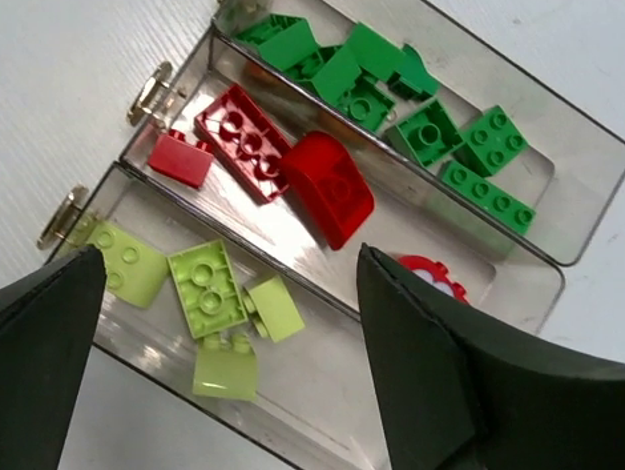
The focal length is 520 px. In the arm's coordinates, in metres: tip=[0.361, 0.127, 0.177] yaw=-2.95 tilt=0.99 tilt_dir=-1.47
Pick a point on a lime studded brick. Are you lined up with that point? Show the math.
Lime studded brick: at (208, 292)
Where the gripper would land if it went straight down: (207, 255)
Offset right in the picture ≈ 0.000 m
Offset up in the picture ≈ -0.019 m
Picture right, in the arm's axes = (cos(yaw), sin(yaw)) = (cos(-2.95), sin(-2.95)) = (-0.982, -0.190)
Picture up, in the arm's axes = (-sin(yaw), cos(yaw)) = (0.190, -0.982)
Move = offset right · picture right + offset up · picture up = 0.000 · (-0.982, -0.190) + (-0.019) · (0.190, -0.982) = (-0.004, 0.019) m
Target = tip + move = (0.361, 0.127) + (-0.004, 0.019) = (0.357, 0.146) m
Distance to move = √((-0.004)² + 0.019²) = 0.019 m
Lined up (within 0.02 m)? 0.019 < 0.02, so yes
